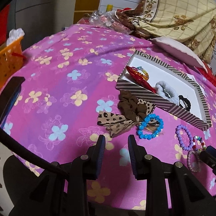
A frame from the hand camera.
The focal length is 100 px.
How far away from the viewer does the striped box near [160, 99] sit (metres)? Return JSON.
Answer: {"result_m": 0.222}
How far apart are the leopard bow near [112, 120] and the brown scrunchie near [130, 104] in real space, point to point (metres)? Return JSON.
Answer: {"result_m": 0.052}
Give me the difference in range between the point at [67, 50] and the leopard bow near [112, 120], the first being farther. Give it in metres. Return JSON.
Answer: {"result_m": 0.161}
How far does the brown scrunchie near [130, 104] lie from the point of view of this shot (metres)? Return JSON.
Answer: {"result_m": 0.209}
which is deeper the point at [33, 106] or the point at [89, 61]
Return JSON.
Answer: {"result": "point at [89, 61]"}
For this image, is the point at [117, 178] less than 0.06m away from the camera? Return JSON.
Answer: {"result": false}
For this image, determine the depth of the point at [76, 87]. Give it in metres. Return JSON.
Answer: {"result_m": 0.242}
